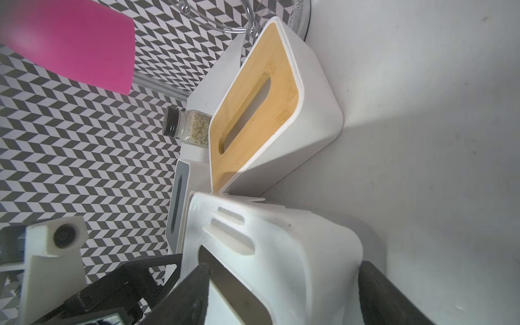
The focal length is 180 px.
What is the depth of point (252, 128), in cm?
17.9
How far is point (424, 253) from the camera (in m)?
0.118
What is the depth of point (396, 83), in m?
0.144
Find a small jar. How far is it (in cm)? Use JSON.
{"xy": [187, 125], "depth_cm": 27.3}
